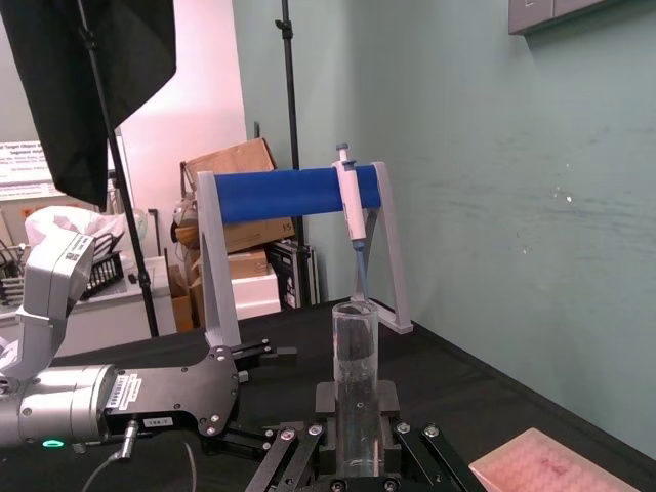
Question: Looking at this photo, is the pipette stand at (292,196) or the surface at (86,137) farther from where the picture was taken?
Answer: the surface at (86,137)

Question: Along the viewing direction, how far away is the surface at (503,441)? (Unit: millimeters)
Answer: 410 mm

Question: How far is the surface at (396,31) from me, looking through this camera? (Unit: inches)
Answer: 42.0 in

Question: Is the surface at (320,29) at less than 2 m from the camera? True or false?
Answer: true

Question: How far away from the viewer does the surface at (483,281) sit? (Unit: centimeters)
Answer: 93.1 cm

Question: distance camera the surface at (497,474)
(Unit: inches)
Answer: 11.9 in

